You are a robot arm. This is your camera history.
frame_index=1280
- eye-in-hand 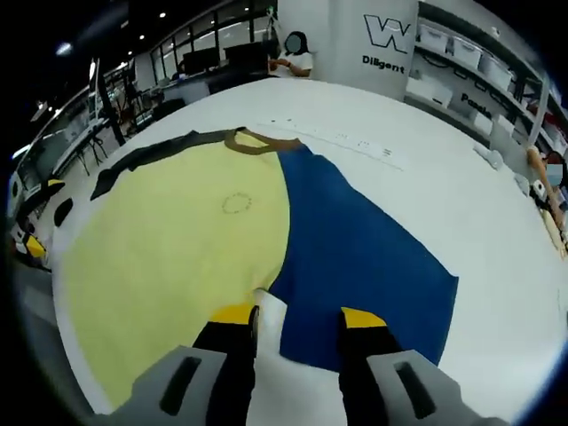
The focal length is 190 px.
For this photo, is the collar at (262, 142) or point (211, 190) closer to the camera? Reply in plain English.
That would be point (211, 190).
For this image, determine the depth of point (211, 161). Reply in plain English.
It's roughly 251 millimetres from the lens.
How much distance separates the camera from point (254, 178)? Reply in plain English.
221 millimetres or so.
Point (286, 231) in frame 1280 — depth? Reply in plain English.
About 173 millimetres from the camera.
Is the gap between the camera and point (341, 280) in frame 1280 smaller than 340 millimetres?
Yes.
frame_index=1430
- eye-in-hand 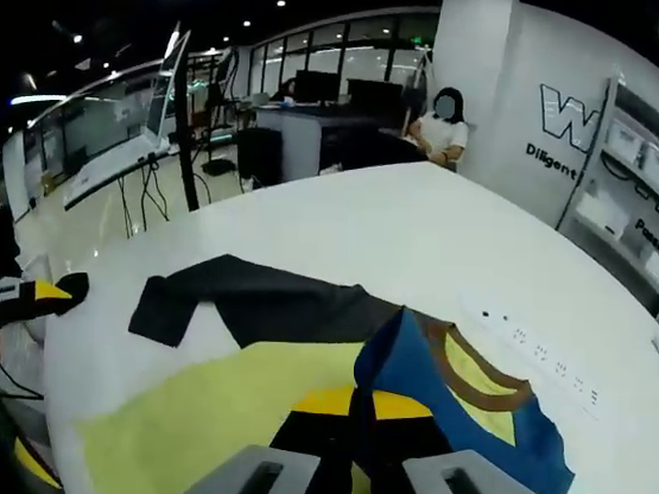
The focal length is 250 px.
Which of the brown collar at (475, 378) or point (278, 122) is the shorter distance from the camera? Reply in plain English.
The brown collar at (475, 378) is closer to the camera.
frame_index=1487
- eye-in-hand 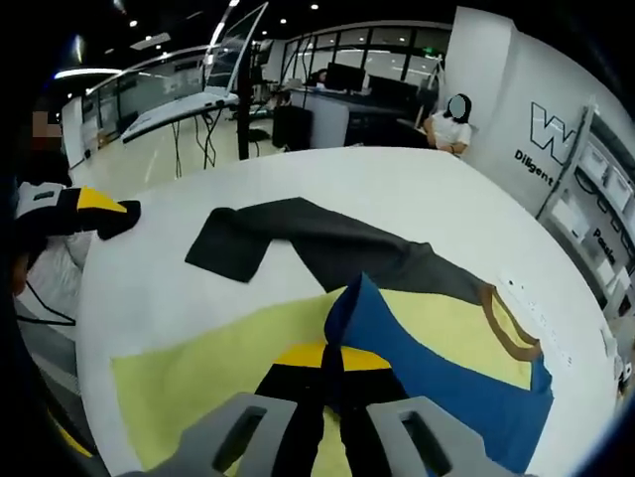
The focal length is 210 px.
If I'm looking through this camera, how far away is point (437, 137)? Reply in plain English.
1509 millimetres or so.
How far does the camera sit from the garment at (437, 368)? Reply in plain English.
That's 144 millimetres.
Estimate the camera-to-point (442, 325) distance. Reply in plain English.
Somewhere near 179 millimetres.
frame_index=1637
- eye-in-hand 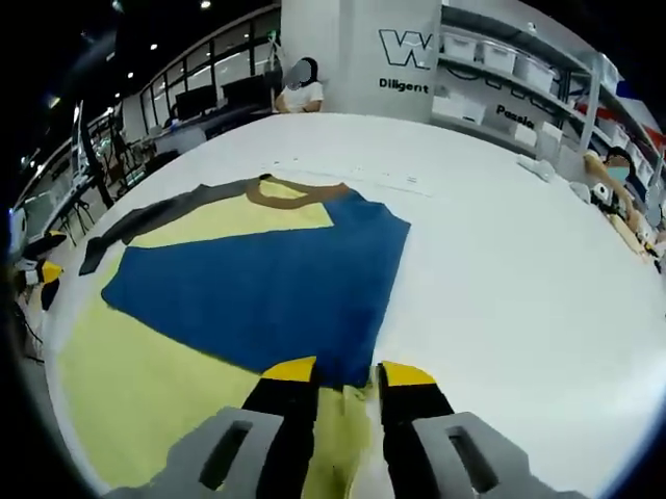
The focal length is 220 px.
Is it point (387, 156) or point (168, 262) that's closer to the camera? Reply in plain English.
point (168, 262)
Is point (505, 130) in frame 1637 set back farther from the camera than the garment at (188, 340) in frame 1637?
Yes.
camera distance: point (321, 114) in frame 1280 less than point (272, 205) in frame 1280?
No.
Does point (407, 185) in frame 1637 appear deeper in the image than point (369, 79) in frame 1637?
No.
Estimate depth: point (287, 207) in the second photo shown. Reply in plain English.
Approximately 467 millimetres.
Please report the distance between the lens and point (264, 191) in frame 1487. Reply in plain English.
304 millimetres from the camera.
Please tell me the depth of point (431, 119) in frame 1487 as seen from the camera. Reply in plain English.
Maybe 1557 millimetres.
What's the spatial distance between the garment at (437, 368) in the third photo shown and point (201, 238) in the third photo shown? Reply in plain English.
I get 282 millimetres.
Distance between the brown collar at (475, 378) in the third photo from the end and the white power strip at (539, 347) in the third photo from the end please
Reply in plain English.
137 millimetres or so.
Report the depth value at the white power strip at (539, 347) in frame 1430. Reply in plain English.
That's 227 millimetres.
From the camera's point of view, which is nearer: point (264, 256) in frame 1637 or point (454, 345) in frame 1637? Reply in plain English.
Point (454, 345) in frame 1637 is in front.
